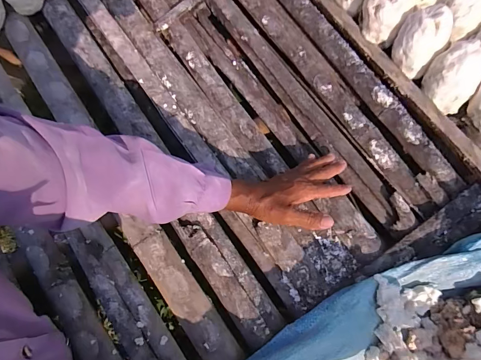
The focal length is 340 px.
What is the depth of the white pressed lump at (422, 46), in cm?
54.8
